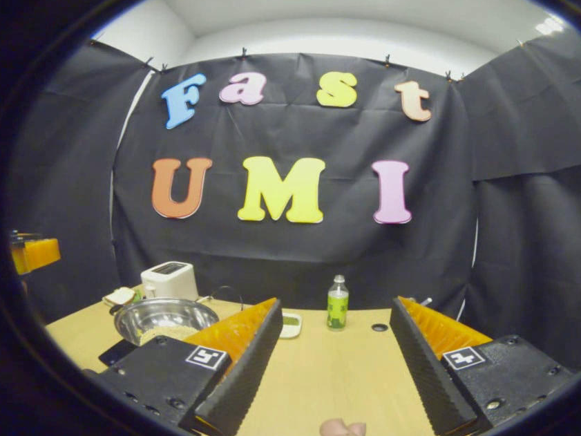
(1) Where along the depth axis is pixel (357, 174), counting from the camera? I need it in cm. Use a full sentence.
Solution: The distance between the lens and pixel (357, 174) is 89.2 cm.
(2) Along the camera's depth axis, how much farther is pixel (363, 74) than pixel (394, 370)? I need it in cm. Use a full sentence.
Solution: Relative to the camera, pixel (363, 74) is deeper than pixel (394, 370) by 54.1 cm.
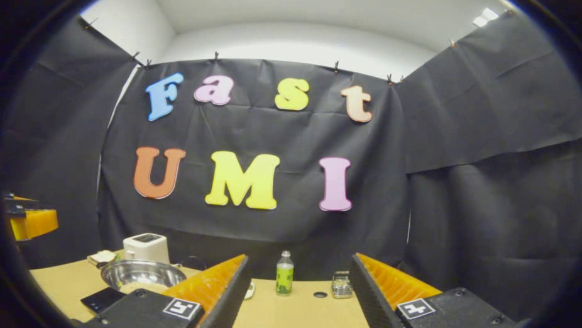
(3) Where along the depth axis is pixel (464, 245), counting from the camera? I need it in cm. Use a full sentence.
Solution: The distance between the lens and pixel (464, 245) is 51.5 cm.
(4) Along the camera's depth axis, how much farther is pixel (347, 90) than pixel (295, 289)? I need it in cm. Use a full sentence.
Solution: Relative to the camera, pixel (347, 90) is deeper than pixel (295, 289) by 50.6 cm.
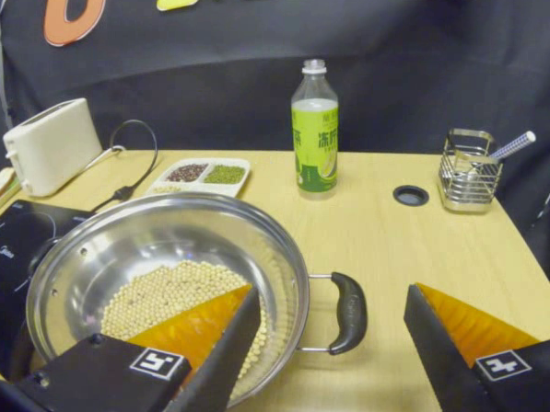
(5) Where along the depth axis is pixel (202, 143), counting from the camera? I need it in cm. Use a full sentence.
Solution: The distance between the lens and pixel (202, 143) is 72.7 cm.
